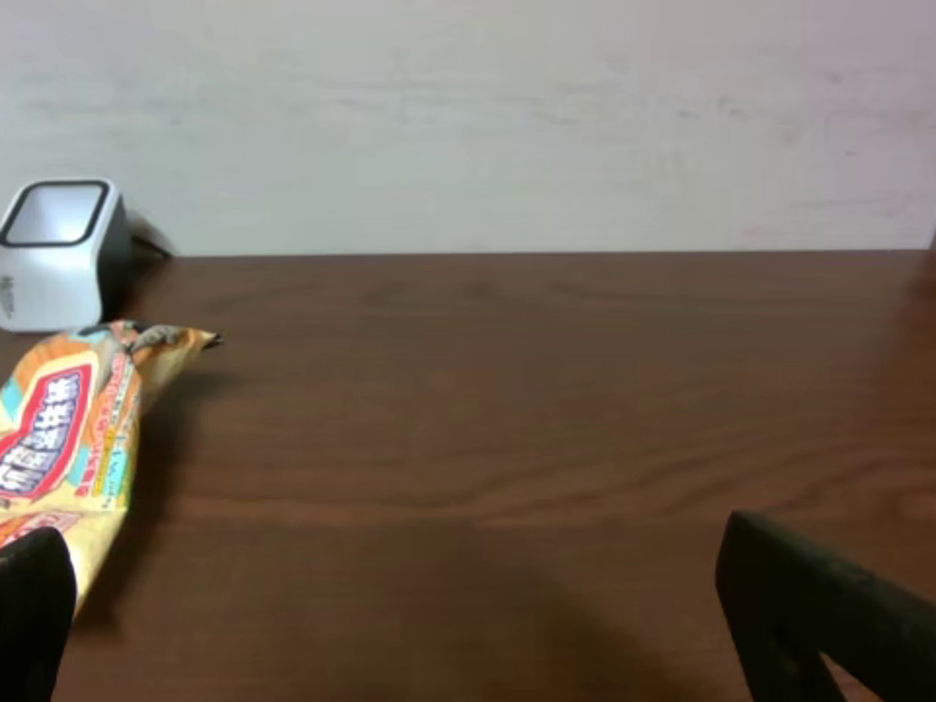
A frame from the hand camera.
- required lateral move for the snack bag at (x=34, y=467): left
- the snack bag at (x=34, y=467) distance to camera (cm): 31
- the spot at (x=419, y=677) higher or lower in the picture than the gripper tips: lower
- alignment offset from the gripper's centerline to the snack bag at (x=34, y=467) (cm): 17 to the left and 11 down
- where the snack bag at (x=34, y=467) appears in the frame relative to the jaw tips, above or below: above
